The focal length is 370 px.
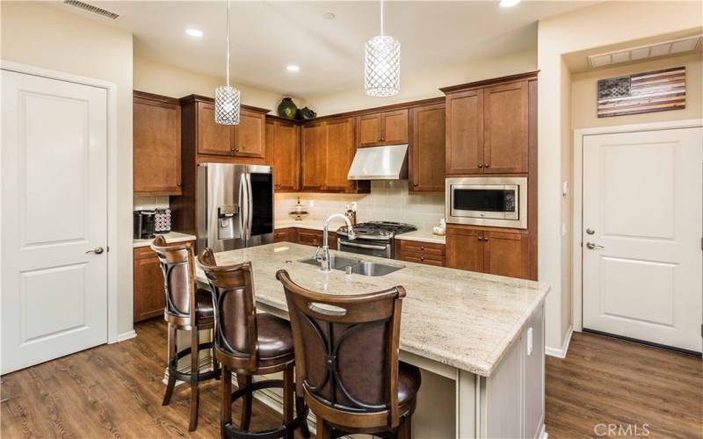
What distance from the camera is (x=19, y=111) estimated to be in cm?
288

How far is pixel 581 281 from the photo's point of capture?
149 inches

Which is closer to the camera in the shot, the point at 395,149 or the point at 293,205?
the point at 395,149

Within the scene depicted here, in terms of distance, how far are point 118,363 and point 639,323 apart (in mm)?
4700

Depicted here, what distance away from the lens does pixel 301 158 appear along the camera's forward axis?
5684 mm

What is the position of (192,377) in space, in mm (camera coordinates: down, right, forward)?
(960, -971, 2240)

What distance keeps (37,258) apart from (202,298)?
172cm

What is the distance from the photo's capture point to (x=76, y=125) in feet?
10.5

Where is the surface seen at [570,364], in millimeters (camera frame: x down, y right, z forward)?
(1211, 1825, 3062)

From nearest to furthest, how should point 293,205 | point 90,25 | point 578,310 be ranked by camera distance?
1. point 90,25
2. point 578,310
3. point 293,205

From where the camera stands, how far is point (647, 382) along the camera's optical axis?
2.76 metres

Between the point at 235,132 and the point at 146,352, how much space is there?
2.63m

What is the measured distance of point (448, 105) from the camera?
3768 millimetres

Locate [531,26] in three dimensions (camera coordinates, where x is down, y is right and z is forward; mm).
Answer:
(-1740, 1621, 3318)

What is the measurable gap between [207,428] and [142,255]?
2.17 meters

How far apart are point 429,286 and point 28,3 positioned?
12.3 ft

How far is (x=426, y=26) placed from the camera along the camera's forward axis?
3.37 m

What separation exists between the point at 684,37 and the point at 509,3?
130 cm

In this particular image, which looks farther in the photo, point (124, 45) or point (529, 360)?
point (124, 45)

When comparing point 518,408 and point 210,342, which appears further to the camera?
point 210,342

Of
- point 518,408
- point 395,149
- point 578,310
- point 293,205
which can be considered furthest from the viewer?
point 293,205

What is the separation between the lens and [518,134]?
132 inches

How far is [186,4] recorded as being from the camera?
2.97 meters
